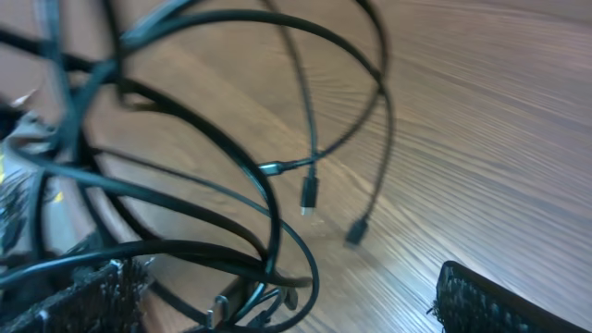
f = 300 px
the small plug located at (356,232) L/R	Right.
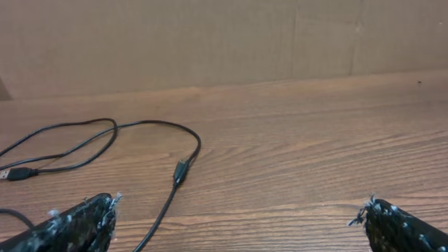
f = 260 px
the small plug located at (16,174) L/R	Left.
